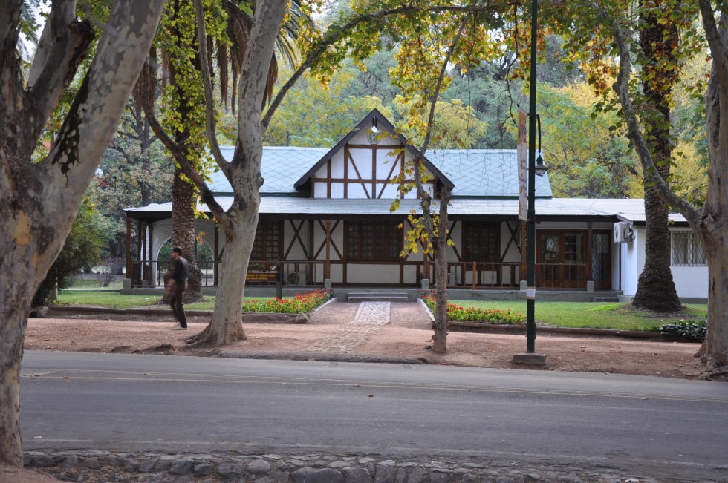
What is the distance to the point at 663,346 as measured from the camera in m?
15.7

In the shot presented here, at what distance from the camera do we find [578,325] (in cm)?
1861

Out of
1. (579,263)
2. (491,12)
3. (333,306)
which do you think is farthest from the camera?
(579,263)

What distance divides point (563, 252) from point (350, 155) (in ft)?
31.7

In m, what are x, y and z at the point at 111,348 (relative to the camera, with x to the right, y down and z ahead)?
(-4.68, 1.98, 13.63)

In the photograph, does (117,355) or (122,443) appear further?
(117,355)

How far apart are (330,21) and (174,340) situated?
3812cm

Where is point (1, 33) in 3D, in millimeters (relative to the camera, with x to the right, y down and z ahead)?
(-2716, -1560, 5523)

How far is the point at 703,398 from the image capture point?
9719mm

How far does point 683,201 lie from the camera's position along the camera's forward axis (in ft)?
41.0

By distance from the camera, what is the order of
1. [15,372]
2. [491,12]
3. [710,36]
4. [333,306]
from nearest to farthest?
[15,372], [710,36], [491,12], [333,306]

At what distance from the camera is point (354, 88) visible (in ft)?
171

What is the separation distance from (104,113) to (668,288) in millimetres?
18581

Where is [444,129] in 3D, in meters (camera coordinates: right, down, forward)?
(1.69, -2.35, 15.42)

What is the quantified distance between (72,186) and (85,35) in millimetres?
1387

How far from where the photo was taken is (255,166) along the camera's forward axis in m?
13.4

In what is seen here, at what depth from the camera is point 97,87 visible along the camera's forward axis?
557 centimetres

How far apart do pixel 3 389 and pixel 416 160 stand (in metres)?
10.1

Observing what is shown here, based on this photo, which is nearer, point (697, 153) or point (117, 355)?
point (117, 355)

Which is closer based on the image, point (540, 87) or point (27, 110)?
point (27, 110)

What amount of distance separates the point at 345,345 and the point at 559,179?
3020 cm

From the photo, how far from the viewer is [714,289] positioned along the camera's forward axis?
1216 centimetres

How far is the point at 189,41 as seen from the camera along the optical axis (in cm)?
1606
